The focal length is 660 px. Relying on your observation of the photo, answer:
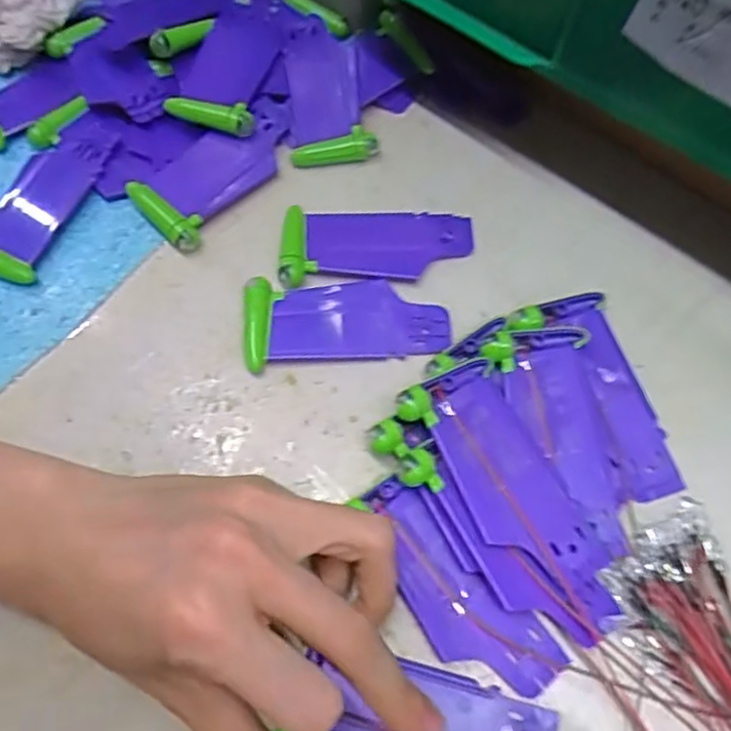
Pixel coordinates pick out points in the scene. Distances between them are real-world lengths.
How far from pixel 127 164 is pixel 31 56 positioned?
9.6 cm

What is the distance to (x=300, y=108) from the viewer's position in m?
0.339

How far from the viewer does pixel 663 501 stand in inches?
10.25

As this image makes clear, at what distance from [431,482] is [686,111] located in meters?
0.179

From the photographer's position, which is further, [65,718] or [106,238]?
[106,238]

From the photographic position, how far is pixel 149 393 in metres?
0.287

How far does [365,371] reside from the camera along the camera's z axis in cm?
28.6

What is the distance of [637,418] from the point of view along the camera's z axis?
0.270m

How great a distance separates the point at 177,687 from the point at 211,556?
0.049 m

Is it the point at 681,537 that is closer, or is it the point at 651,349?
the point at 681,537

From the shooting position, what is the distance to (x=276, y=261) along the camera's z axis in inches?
11.83

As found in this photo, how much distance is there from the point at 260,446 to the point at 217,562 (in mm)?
81

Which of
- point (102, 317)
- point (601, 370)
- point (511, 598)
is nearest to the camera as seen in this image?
point (511, 598)

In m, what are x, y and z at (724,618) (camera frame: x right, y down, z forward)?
(0.129, 0.090, 0.240)

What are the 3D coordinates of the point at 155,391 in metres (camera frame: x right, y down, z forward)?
(-0.091, 0.010, 0.287)

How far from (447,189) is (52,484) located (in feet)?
0.704

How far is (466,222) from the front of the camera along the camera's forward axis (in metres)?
0.314

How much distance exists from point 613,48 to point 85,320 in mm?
253

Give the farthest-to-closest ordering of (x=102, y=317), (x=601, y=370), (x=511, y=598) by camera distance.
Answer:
(x=102, y=317) > (x=601, y=370) > (x=511, y=598)

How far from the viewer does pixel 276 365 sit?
0.287 m

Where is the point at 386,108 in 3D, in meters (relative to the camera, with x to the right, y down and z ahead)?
(0.011, -0.139, 0.343)

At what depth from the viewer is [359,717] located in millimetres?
232

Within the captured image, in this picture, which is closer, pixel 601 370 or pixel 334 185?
pixel 601 370
